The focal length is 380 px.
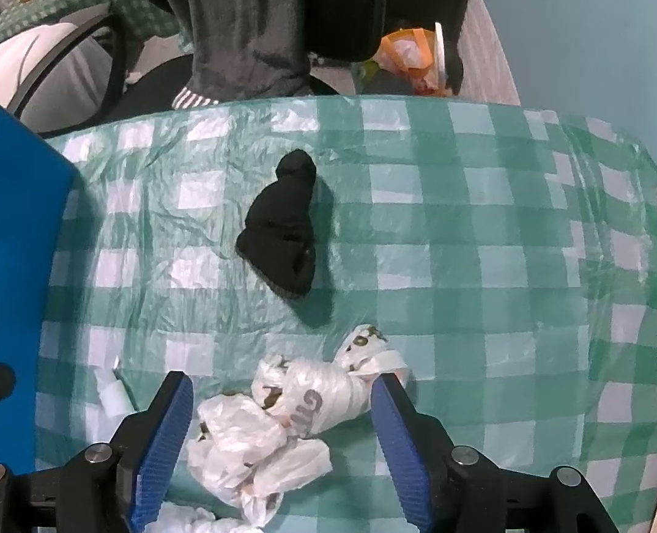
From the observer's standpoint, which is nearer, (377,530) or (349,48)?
(377,530)

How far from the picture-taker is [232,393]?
0.223 metres

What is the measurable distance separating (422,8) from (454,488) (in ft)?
3.515

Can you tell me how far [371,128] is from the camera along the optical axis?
26.8 cm

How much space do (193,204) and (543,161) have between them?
27.0 cm

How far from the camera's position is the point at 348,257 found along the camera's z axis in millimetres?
242

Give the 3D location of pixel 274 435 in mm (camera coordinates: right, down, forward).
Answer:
(-26, 86, 177)

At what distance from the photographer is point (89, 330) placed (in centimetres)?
23.6

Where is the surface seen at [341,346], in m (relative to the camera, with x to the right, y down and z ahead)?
(0.008, 0.048, 0.227)

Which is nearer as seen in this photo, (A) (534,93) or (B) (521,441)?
(B) (521,441)

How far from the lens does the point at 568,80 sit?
16.48 inches

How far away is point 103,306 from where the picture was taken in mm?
240

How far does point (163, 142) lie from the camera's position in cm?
27.5

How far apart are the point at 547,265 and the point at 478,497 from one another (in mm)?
215

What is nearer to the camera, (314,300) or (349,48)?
(314,300)

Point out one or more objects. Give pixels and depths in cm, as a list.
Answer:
- plastic bag (296,417): 18.1 cm

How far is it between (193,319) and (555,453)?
0.262 m

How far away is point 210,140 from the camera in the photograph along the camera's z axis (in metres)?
0.272
